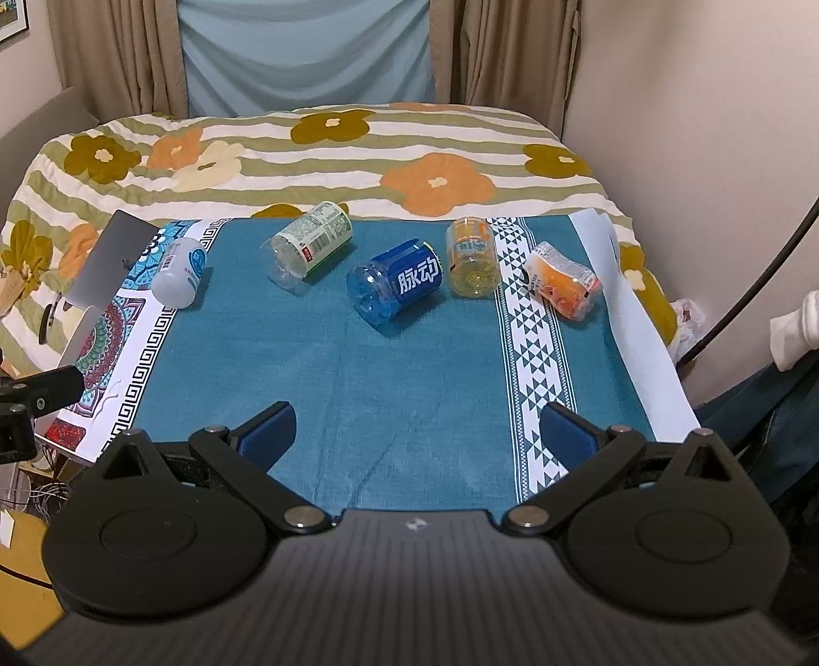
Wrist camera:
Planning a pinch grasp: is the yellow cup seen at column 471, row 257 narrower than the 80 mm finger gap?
yes
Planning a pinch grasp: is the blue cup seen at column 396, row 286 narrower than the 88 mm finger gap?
yes
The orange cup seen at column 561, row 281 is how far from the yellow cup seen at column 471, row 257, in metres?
Looks like 0.100 m.
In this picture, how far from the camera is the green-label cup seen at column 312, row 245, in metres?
Somewhere near 0.412 m.
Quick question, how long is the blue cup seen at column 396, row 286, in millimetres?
I'd guess 103 mm.
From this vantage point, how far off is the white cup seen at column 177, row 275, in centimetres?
The camera is 37.6 cm from the white cup seen at column 177, row 275.
